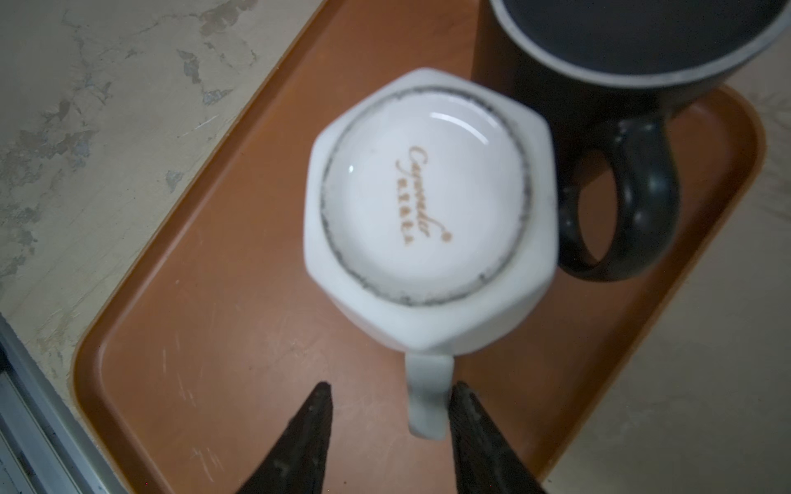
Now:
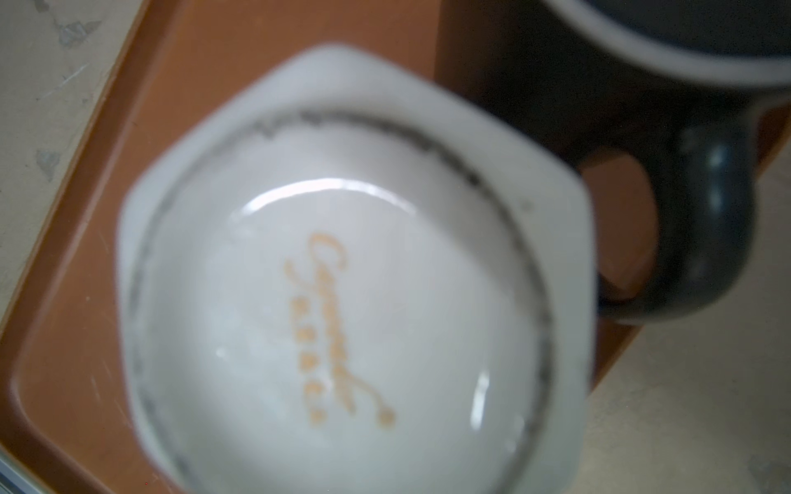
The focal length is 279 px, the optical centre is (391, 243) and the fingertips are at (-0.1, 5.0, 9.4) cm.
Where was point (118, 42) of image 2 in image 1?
[242, 101]
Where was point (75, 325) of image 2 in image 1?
[162, 303]
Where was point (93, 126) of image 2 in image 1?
[216, 152]
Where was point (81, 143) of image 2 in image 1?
[205, 163]
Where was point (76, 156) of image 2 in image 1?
[199, 172]
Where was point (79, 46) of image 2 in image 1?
[215, 104]
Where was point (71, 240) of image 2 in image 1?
[176, 235]
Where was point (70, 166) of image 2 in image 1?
[193, 179]
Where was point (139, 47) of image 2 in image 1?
[257, 104]
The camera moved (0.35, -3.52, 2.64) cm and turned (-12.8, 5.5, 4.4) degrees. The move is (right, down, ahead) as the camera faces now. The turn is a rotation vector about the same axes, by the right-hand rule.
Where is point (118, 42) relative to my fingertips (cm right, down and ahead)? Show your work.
Match in image 1: (242, 101)
Lens distortion: small, but non-square pixels can throw off triangulation
Estimated depth ≈ 15.3 cm
Right of the camera ≈ -15.0 cm
Down from the camera ≈ -10.4 cm
From the fingertips = (right, down, depth) - fingertips = (-15.0, -10.4, 15.3) - (-0.1, 5.0, 9.4) = (-14.9, -15.4, 5.9) cm
Would the fingertips close on that exact spot? no
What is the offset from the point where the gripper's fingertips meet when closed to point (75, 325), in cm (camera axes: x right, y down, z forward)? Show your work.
Match in image 1: (162, 303)
Lens distortion: small
Corrected for the turn = (162, 303) rotated by (12.8, -5.5, -4.4) degrees = (125, 262)
Disparity in y = 262 - 325 = -63 px
Pixels from centre = 262 - 243 = 19 px
Depth = (focal length × move down - pixels from centre × move ahead) / disparity = (279 × (-3.52) - 19 × 2.64) / (-63) = (-982.08 - 50.16) / (-63) = -1032.24 / (-63) = 16.4 cm
Right of the camera ≈ -18.7 cm
Down from the camera ≈ 4.5 cm
From the fingertips = (right, down, depth) - fingertips = (-18.7, 4.5, 16.4) - (-0.1, 5.0, 9.4) = (-18.6, -0.5, 7.0) cm
Would the fingertips close on that exact spot? no
